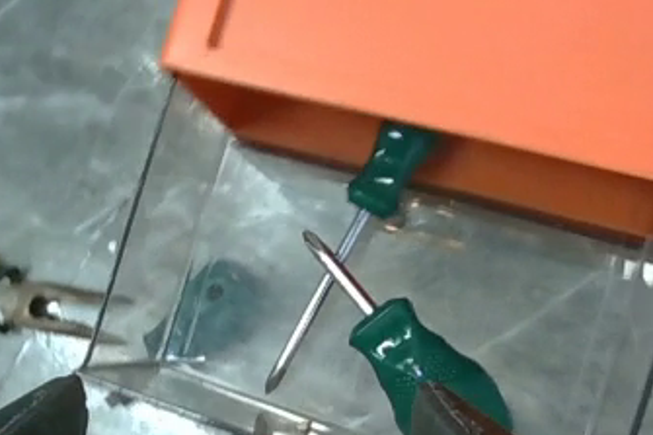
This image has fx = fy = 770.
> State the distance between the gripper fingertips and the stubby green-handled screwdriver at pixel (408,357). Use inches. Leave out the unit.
4.3
